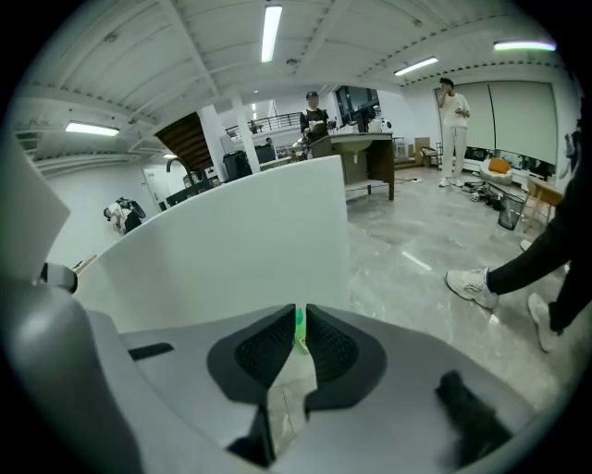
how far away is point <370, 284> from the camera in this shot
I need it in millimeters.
about 623 mm

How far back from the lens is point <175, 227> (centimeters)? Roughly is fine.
about 26 cm

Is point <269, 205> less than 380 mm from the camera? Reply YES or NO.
YES

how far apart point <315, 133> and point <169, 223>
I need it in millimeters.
about 2167 mm

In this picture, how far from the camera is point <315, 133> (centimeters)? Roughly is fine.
about 175 cm

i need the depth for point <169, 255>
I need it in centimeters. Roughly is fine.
about 28 cm

